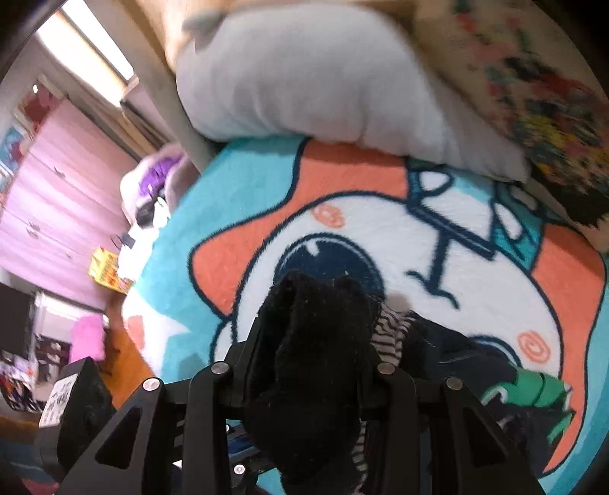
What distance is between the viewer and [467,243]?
0.554ft

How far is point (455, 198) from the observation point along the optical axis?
0.185 meters

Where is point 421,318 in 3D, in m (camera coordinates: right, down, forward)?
(0.091, 0.045, 0.157)

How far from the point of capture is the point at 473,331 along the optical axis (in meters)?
0.144

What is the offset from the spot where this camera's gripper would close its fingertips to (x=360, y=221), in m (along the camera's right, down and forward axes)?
(0.054, -0.072, 0.082)

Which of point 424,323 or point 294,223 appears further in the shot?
point 294,223

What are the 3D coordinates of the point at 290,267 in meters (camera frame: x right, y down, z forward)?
(-0.010, 0.007, 0.215)

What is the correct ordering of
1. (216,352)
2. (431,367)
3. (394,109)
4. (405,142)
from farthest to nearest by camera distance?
(216,352) > (405,142) > (394,109) > (431,367)

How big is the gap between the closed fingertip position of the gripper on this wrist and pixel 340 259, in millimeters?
90

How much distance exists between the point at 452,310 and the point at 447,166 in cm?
14.7

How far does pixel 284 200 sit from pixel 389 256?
126 mm

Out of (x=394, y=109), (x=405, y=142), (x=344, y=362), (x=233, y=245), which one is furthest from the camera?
(x=233, y=245)

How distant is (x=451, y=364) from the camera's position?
12.5cm

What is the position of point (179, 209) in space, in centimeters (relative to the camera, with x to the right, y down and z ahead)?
(-17.5, -7.1, 29.9)

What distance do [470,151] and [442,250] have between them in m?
0.099

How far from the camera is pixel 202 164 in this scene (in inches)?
15.32

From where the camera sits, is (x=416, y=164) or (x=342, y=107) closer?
(x=342, y=107)

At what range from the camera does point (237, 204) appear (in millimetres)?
265

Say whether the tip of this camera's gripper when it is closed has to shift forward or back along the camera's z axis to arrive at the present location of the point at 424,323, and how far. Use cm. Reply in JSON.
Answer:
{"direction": "forward", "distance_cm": 2.3}

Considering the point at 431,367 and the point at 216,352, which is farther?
the point at 216,352

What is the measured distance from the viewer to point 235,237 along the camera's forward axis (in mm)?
248

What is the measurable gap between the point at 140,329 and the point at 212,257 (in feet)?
0.500

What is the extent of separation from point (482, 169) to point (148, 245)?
954 mm

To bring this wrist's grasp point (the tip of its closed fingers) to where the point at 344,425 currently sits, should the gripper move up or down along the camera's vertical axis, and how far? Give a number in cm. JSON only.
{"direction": "down", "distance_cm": 1.8}

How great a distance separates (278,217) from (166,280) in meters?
0.163

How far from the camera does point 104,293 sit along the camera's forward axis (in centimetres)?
121.9

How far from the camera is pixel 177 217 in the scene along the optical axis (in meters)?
0.294
